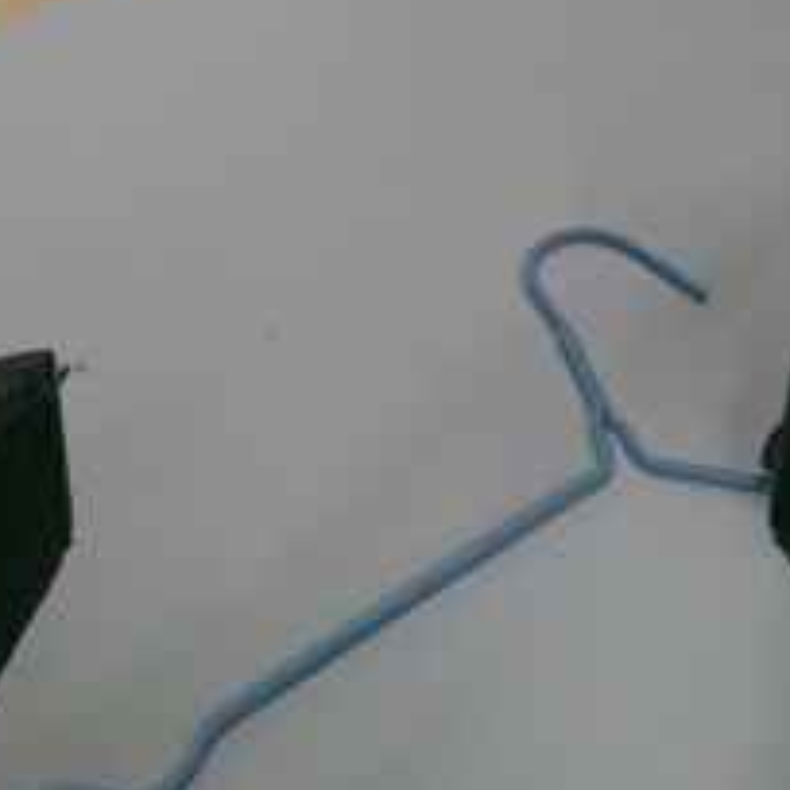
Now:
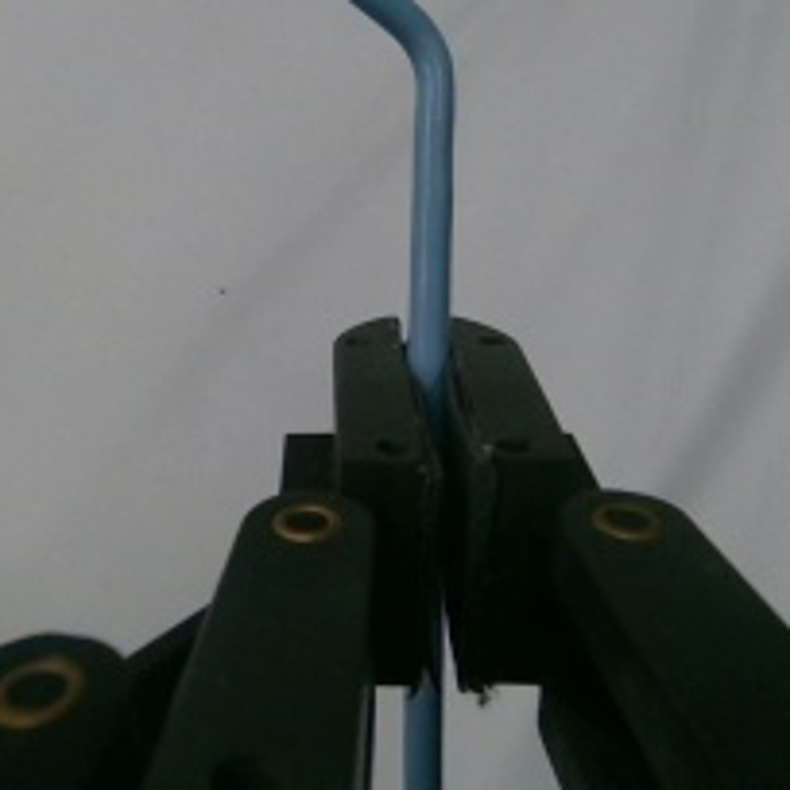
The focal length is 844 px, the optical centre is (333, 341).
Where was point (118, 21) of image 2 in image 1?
[217, 110]
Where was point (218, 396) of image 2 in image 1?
[246, 417]
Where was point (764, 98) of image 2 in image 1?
[754, 310]
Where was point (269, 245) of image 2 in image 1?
[320, 309]
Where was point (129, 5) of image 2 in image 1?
[230, 103]
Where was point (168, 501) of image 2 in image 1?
[175, 495]
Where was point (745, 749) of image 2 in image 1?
on the gripper
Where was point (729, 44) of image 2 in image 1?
[729, 266]
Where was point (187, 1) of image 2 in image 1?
[284, 115]
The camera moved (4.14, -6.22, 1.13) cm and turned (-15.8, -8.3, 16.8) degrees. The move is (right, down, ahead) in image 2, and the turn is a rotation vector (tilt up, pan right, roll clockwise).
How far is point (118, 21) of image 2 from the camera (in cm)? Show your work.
Same point in image 1: (217, 110)
Lens distortion: small
Corrected for the turn = (217, 110) rotated by (15.8, 8.3, -16.8) degrees = (228, -127)
Disparity in y = -127 − 21 = -148 px
Pixels from centre = -127 − 341 = -468 px
Depth = (focal length × move down − pixels from centre × move ahead) ÷ disparity = (844 × (-6.22) − (-468) × 1.13) ÷ (-148) = (-5249.68 − (-528.84)) ÷ (-148) = -4720.84 ÷ (-148) = 31.9 cm
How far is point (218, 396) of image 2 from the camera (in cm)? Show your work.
Same point in image 1: (246, 417)
Lens distortion: small
Corrected for the turn = (246, 417) rotated by (15.8, 8.3, -16.8) degrees = (359, 190)
Disparity in y = 190 − 396 = -206 px
Pixels from centre = 190 − 341 = -151 px
Depth = (focal length × move down − pixels from centre × move ahead) ÷ disparity = (844 × (-6.22) − (-151) × 1.13) ÷ (-206) = (-5249.68 − (-170.63)) ÷ (-206) = -5079.05 ÷ (-206) = 24.7 cm
